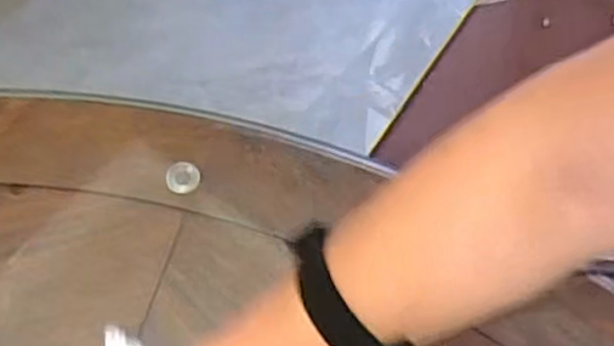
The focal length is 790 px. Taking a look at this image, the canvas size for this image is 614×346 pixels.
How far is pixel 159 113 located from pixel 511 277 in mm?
324

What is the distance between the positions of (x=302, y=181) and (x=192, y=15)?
1053 mm

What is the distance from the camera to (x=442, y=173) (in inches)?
13.35

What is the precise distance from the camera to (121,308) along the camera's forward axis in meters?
0.509

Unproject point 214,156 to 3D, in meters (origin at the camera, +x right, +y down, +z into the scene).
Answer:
(-0.067, -0.012, 0.566)

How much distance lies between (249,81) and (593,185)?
1.187m

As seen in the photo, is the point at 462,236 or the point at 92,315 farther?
the point at 92,315

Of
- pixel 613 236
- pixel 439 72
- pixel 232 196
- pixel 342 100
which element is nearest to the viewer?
pixel 613 236

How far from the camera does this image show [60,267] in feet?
1.741

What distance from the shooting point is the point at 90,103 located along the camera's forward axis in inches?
23.20

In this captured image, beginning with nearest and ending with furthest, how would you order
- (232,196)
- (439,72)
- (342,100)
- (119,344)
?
(119,344), (232,196), (439,72), (342,100)

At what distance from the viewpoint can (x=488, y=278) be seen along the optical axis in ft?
1.156

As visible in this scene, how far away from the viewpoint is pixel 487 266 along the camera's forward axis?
1.149 feet

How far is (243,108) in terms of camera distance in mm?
1469

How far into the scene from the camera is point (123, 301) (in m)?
0.512

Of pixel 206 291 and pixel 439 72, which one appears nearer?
pixel 206 291

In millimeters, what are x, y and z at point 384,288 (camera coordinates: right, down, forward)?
(35, 53, 361)

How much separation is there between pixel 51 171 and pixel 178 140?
94mm

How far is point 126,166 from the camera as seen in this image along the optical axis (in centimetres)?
56.1

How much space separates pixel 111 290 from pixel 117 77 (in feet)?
3.439

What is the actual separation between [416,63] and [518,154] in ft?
3.948

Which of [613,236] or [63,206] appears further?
[63,206]

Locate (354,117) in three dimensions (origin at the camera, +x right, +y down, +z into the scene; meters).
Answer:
(0.085, -0.099, 1.439)
